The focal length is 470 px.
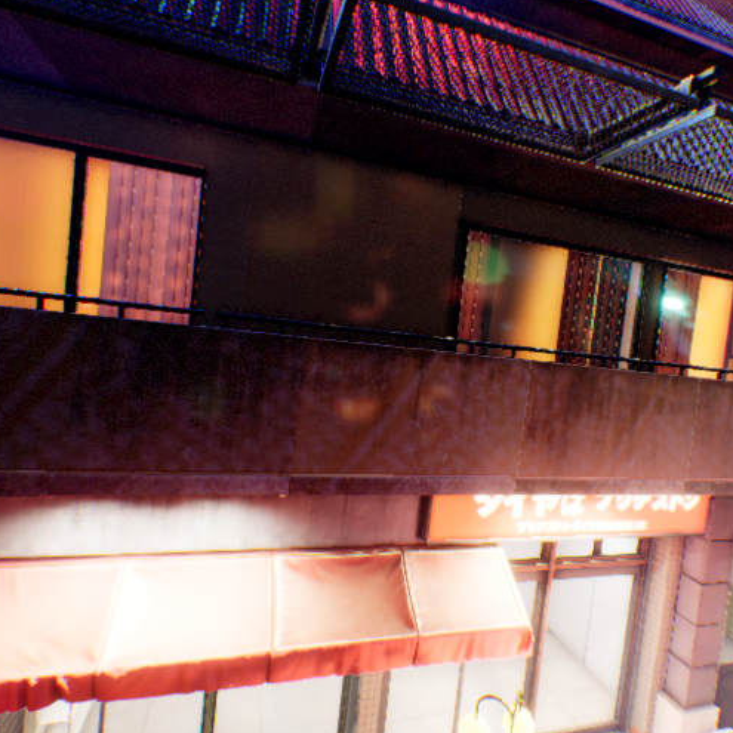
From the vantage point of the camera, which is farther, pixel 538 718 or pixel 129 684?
pixel 538 718

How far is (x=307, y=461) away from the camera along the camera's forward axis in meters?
3.74

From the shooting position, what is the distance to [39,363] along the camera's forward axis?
10.8ft

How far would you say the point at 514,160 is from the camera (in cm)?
440

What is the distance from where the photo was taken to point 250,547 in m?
4.81

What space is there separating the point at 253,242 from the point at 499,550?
4275 millimetres

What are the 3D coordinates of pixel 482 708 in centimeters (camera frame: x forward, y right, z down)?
(718, 179, 520)

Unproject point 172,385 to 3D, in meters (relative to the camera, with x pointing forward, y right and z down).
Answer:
(3.47, -1.34, 0.13)

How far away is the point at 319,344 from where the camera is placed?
3668mm

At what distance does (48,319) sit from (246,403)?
1.35m

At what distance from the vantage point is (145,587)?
14.5 feet

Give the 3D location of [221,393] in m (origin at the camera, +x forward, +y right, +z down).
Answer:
(3.55, -1.03, 0.19)

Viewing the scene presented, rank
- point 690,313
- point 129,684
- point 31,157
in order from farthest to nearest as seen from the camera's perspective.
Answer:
point 690,313, point 31,157, point 129,684

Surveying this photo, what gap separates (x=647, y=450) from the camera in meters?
4.50

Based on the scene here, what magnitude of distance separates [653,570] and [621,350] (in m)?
3.26

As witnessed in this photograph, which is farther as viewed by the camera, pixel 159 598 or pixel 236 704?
pixel 236 704

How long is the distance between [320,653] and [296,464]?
1.86 metres

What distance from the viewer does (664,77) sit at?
7.69 metres

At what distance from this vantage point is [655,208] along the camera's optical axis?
16.9ft

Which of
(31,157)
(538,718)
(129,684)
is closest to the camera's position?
(129,684)

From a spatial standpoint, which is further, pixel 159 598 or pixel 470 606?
pixel 470 606

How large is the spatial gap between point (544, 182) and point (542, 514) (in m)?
3.76

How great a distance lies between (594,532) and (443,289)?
354cm
